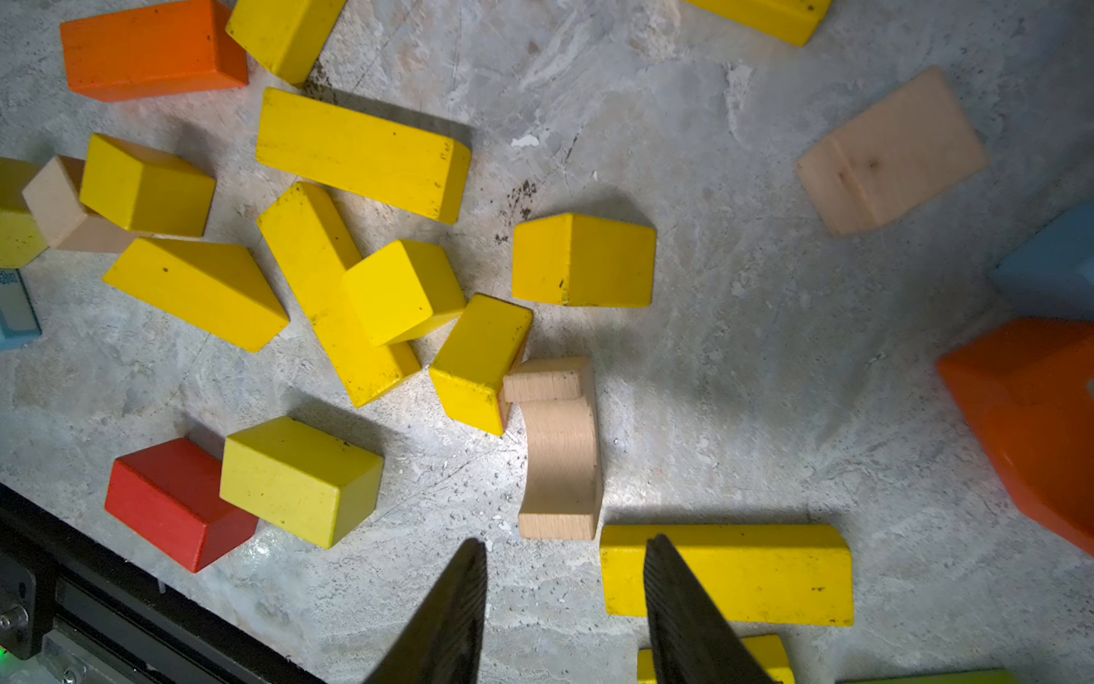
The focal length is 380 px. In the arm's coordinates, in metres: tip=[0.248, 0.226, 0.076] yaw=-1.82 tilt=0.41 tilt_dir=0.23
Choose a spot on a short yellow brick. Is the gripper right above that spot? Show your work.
Short yellow brick: at (203, 281)
Going straight down, the gripper lands at: (585, 457)
Error right in the picture ≈ -0.164 m
Error up in the picture ≈ 0.066 m
Picture right, in the arm's axes = (cos(yaw), sin(yaw)) = (cos(-1.82), sin(-1.82)) = (-0.247, -0.969)
Picture up, in the arm's axes = (-sin(yaw), cos(yaw)) = (0.969, -0.247)
Move = error right × picture right + error up × picture up = -0.164 × (-0.247, -0.969) + 0.066 × (0.969, -0.247) = (0.104, 0.143) m
New position = tip + move = (0.248, 0.226) + (0.104, 0.143) = (0.352, 0.369) m
Length of the move = √(0.104² + 0.143²) = 0.177 m
Lined up (within 0.02 m)? 0.177 ≥ 0.02, so no
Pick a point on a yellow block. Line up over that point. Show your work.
Yellow block: at (366, 155)
Going straight down, the gripper lands at: (585, 457)
Error right in the picture ≈ -0.089 m
Error up in the picture ≈ 0.112 m
Picture right, in the arm's axes = (cos(yaw), sin(yaw)) = (cos(-1.82), sin(-1.82)) = (-0.247, -0.969)
Picture up, in the arm's axes = (-sin(yaw), cos(yaw)) = (0.969, -0.247)
Move = error right × picture right + error up × picture up = -0.089 × (-0.247, -0.969) + 0.112 × (0.969, -0.247) = (0.131, 0.059) m
New position = tip + move = (0.248, 0.226) + (0.131, 0.059) = (0.379, 0.285) m
Length of the move = √(0.131² + 0.059²) = 0.144 m
Lined up to begin with (within 0.02 m)? 0.144 ≥ 0.02, so no
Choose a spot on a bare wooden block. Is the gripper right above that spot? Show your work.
Bare wooden block: at (906, 150)
Going straight down, the gripper lands at: (585, 457)
Error right in the picture ≈ 0.092 m
Error up in the picture ≈ 0.099 m
Picture right, in the arm's axes = (cos(yaw), sin(yaw)) = (cos(-1.82), sin(-1.82)) = (-0.247, -0.969)
Picture up, in the arm's axes = (-sin(yaw), cos(yaw)) = (0.969, -0.247)
Move = error right × picture right + error up × picture up = 0.092 × (-0.247, -0.969) + 0.099 × (0.969, -0.247) = (0.073, -0.114) m
New position = tip + move = (0.248, 0.226) + (0.073, -0.114) = (0.321, 0.112) m
Length of the move = √(0.073² + (-0.114)²) = 0.135 m
Lined up (within 0.02 m)? 0.135 ≥ 0.02, so no
